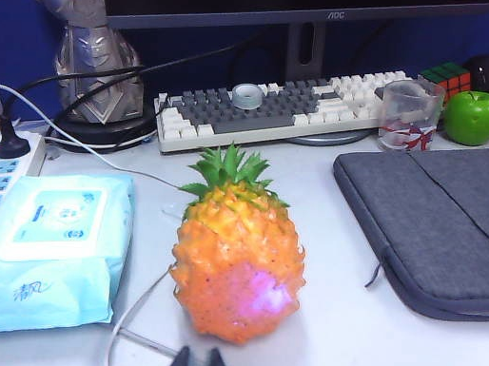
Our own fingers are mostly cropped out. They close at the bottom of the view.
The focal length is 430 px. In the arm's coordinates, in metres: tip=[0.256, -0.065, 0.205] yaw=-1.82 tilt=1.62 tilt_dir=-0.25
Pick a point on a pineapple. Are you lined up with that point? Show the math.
Pineapple: pixel (236, 261)
Spot straight below the gripper: below the picture
Offset right in the picture ≈ -0.002 m
Offset up in the picture ≈ 0.165 m
Picture right, in the arm's axes = (cos(yaw), sin(yaw)) = (cos(-1.82), sin(-1.82)) = (-0.247, -0.969)
Picture up, in the arm's axes = (-sin(yaw), cos(yaw)) = (0.969, -0.247)
Move = offset right × picture right + offset up × picture up = -0.002 × (-0.247, -0.969) + 0.165 × (0.969, -0.247) = (0.160, -0.039) m
New position = tip + move = (0.256, -0.065) + (0.160, -0.039) = (0.416, -0.104) m
Length of the move = √(0.160² + (-0.039)²) = 0.165 m
Lined up (within 0.02 m)? 0.165 ≥ 0.02, so no
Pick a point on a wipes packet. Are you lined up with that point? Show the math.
Wipes packet: pixel (44, 252)
Spot straight below the gripper: below the picture
Offset right in the picture ≈ -0.157 m
Offset up in the picture ≈ 0.214 m
Picture right, in the arm's axes = (cos(yaw), sin(yaw)) = (cos(-1.82), sin(-1.82)) = (-0.247, -0.969)
Picture up, in the arm's axes = (-sin(yaw), cos(yaw)) = (0.969, -0.247)
Move = offset right × picture right + offset up × picture up = -0.157 × (-0.247, -0.969) + 0.214 × (0.969, -0.247) = (0.246, 0.099) m
New position = tip + move = (0.256, -0.065) + (0.246, 0.099) = (0.502, 0.034) m
Length of the move = √(0.246² + 0.099²) = 0.265 m
Lined up (within 0.02 m)? 0.265 ≥ 0.02, so no
